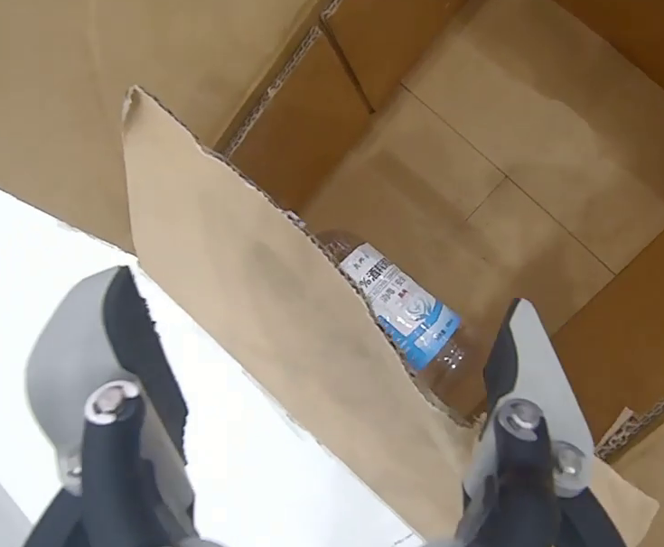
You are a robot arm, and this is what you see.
Operator: ok so the point at (66, 336) and the point at (587, 163), which one is further away from the camera in this shot
Robot: point at (587, 163)
Operator: Compute the depth of the point at (658, 414) in camera coordinates. (in cm) Leave out the unit.
Robot: 17.3
Operator: Please report the distance between the lens and the point at (39, 37). (in cm) Leave out the unit.
Robot: 17.6
Operator: So how much further back is the point at (548, 83) than the point at (332, 44), then? (in cm) Leave out the unit.
Robot: 9.6
Operator: Tell me how far into the scene the point at (538, 523) sits, measured from the camera. (in cm) Leave out the unit.
Robot: 6.7
